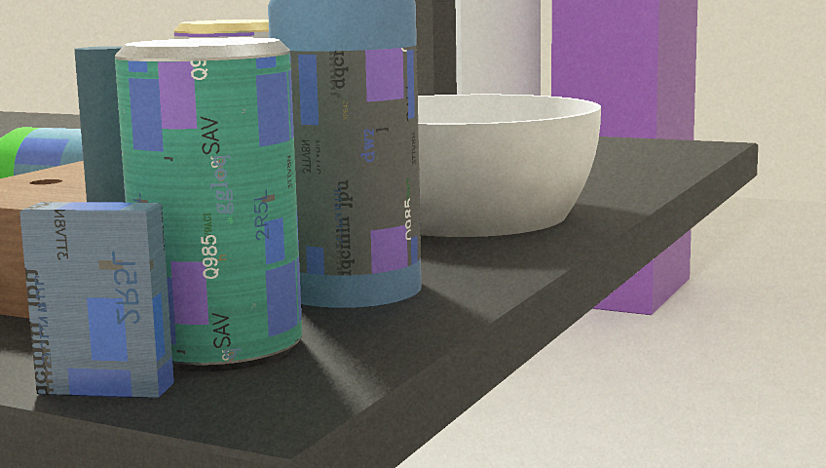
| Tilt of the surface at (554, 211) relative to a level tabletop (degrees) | 61 |
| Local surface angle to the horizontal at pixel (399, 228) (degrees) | 90 |
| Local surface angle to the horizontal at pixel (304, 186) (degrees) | 90 |
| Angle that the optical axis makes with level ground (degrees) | 12 |
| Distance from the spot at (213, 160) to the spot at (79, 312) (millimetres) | 72 |
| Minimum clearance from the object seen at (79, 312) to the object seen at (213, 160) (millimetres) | 11 |
